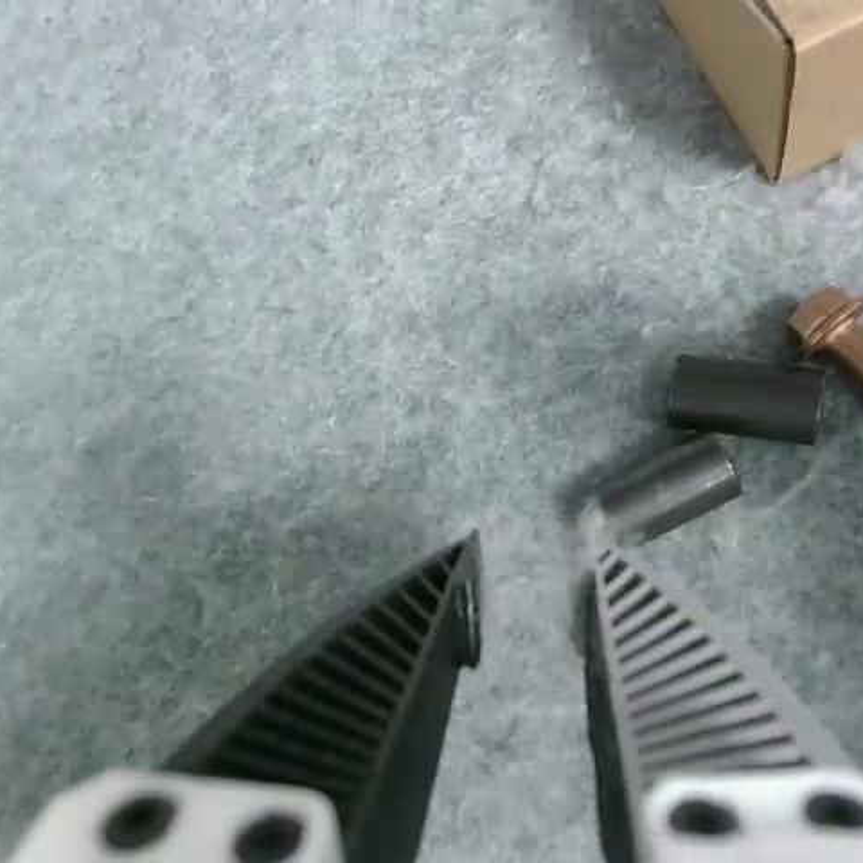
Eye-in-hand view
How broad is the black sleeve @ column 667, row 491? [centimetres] 1.6 cm
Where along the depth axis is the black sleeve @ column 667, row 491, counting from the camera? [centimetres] The depth is 18.0 cm.
